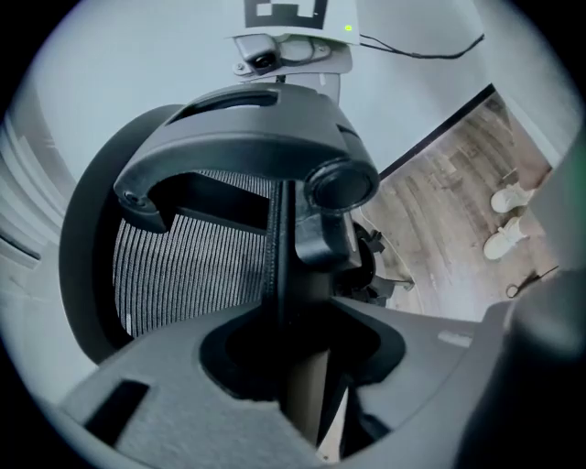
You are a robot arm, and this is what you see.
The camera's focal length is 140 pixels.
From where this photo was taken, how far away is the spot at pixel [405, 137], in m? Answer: About 0.587 m
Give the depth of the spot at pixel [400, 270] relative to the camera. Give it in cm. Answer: About 67.9 cm
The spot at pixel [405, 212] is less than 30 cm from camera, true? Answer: No
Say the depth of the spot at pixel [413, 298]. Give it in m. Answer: About 0.576 m
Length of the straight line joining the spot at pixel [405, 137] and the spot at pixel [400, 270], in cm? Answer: About 79.2 cm
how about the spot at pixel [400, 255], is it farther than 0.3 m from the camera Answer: Yes
